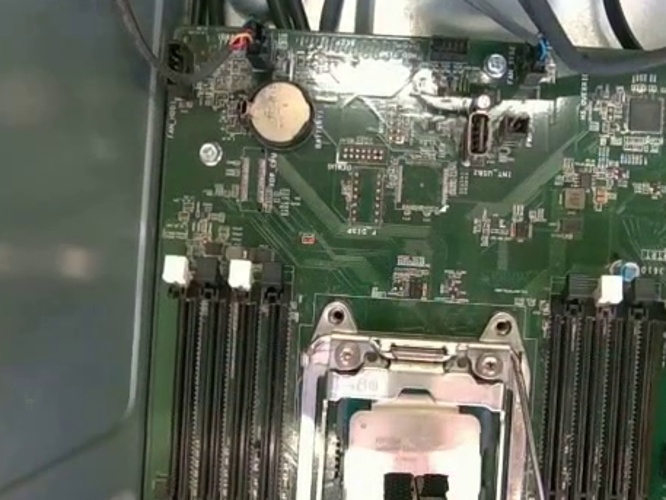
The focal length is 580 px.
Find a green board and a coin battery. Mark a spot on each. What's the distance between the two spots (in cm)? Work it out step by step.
Green board: at (417, 233), depth: about 19.5 cm
Coin battery: at (280, 114), depth: about 19.0 cm
Difference in the image plane: about 6.0 cm
Depth difference = 19.5 - 19.0 = 0.5 cm
Total distance = sqrt(difference in the image plane^2 + depth difference^2) = sqrt(6.0^2 + 0.5^2) = 6.0 cm
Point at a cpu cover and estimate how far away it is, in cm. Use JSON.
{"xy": [408, 356], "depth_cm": 18.9}
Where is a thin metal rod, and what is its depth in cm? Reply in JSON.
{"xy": [537, 473], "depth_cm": 19.2}
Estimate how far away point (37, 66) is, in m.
0.128
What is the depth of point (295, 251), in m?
0.196
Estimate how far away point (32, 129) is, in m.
0.129
